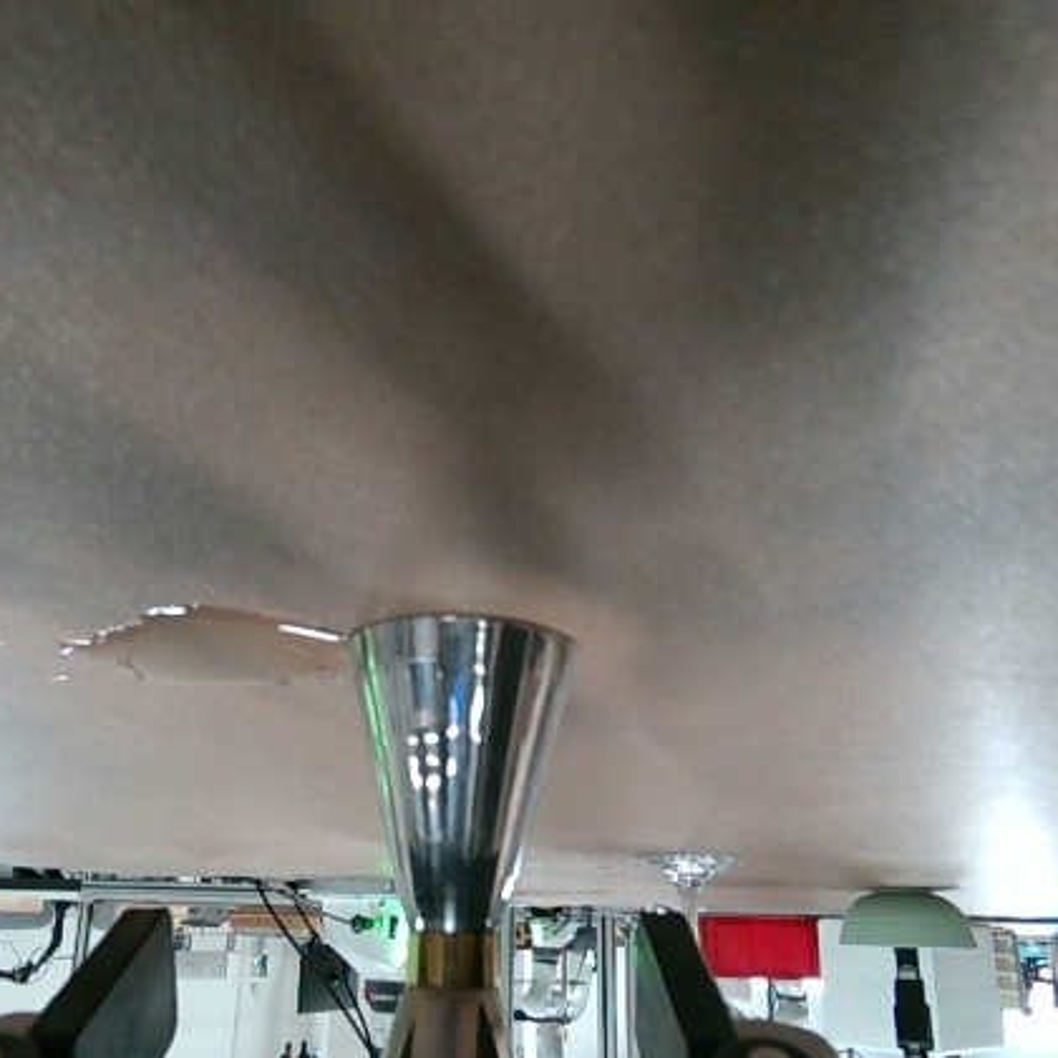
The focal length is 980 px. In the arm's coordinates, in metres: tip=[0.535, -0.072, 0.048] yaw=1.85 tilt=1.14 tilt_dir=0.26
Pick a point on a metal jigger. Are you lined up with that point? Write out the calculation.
Metal jigger: at (459, 759)
Going straight down, the gripper lands at: (404, 904)
Error right in the image ≈ 0.009 m
Error up in the image ≈ 0.018 m
Image right, in the arm's axes = (cos(yaw), sin(yaw)) = (cos(1.85), sin(1.85)) = (-0.276, 0.961)
Image up, in the arm's axes = (-sin(yaw), cos(yaw)) = (-0.961, -0.276)
Move = error right · image right + error up · image up = 0.009 · (-0.276, 0.961) + 0.018 · (-0.961, -0.276) = (-0.020, 0.004) m
New position = tip + move = (0.535, -0.072) + (-0.020, 0.004) = (0.515, -0.068) m
Distance to move = √((-0.020)² + 0.004²) = 0.02040 m
Lined up (within 0.02 m)? 0.02040 ≥ 0.02, so no
